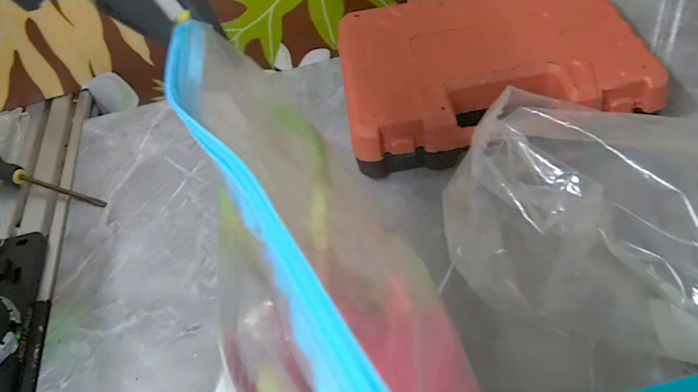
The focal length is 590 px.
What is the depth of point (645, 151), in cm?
32.1
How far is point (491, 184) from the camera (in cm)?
33.0
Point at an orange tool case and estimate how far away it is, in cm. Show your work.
Position in the image: (430, 59)
Edge pixels: (347, 100), (643, 43)
Apparent size = √((643 − 347)² + (100 − 43)²) = 301 px
True size ≈ 26.3 cm
Distance = focal length × true size ÷ apparent size = 590 × 26.3 ÷ 301 = 51.6 cm
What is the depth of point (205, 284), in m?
0.472
